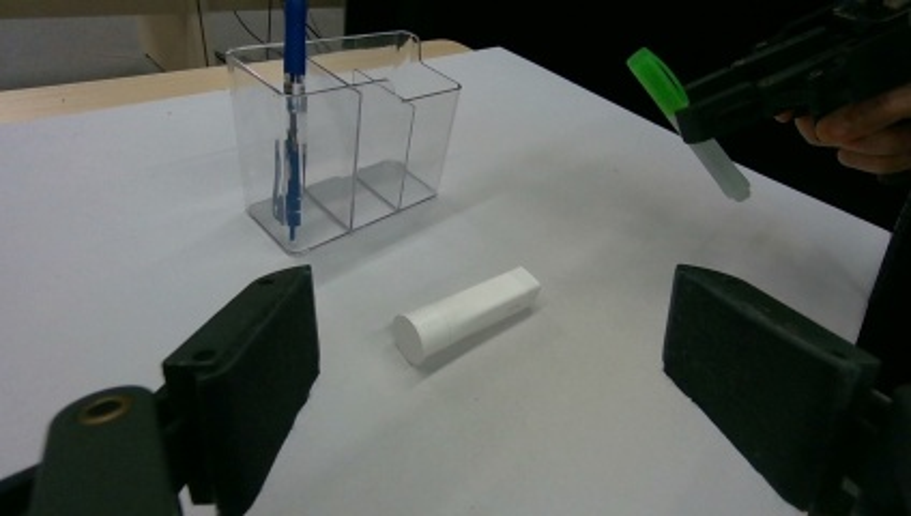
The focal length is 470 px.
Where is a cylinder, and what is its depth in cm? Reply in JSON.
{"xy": [467, 312], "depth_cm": 24.3}
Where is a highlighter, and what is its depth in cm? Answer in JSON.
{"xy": [660, 87], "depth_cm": 28.5}
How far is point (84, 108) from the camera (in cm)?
38.7
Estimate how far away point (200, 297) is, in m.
0.24
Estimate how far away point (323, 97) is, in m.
0.23
